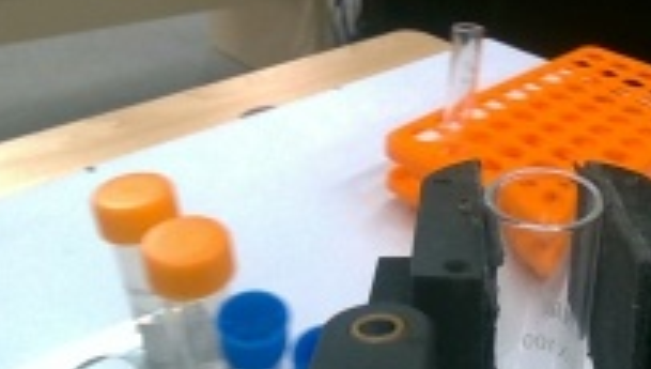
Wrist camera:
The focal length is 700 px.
which of the point at (65, 27) and the point at (351, 235) does the camera see from farther away
point at (65, 27)
Depth-wise, which is further back, the point at (396, 174) or the point at (306, 68)?
point at (306, 68)
How much greater is the camera distance to the point at (290, 52) than to the point at (585, 283) in centimetres?
194.0
What distance separates the point at (598, 306) from the camera in centimetres?
8.9
How far does the point at (290, 52) sit from the point at (351, 235) in centimetres?
168.3
